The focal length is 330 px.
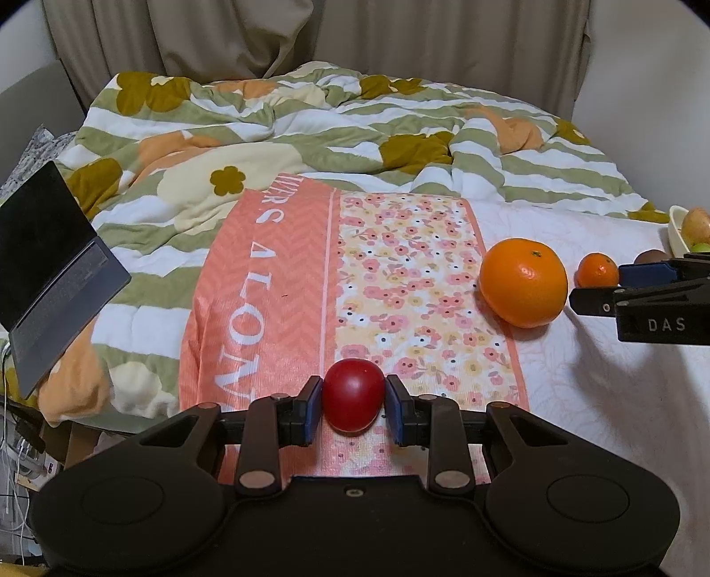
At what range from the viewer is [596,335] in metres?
0.19

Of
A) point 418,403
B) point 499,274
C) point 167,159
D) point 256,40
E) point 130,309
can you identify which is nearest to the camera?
point 418,403

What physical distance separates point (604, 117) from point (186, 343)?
144.4cm

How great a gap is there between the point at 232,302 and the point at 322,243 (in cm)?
7.6

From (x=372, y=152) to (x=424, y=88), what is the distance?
20.38 inches

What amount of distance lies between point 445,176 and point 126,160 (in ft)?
2.28

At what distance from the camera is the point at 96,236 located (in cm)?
50.7

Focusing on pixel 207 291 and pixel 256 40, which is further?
pixel 256 40

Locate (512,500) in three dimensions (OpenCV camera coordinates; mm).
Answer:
(30, 37, 51)

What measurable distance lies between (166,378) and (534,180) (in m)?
0.82

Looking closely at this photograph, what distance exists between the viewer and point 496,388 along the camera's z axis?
0.17 metres

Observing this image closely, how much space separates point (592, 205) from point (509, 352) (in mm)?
578

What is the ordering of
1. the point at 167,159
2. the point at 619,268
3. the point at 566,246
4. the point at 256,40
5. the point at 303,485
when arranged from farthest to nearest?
the point at 256,40 > the point at 167,159 > the point at 566,246 > the point at 619,268 > the point at 303,485

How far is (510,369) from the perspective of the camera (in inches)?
6.97

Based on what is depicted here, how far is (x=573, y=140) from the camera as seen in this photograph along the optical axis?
2.592 feet

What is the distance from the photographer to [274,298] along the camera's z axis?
19.3cm

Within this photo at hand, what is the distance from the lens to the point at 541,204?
1.874ft

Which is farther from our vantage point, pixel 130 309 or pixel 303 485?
pixel 130 309

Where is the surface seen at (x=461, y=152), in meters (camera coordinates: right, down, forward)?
(0.210, -0.313, 0.579)

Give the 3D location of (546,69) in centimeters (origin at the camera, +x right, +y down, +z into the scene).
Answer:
(82.4, -103.8, 96.2)

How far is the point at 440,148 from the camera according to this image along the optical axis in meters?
0.61

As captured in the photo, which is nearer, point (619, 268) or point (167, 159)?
point (619, 268)

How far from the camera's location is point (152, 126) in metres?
0.63
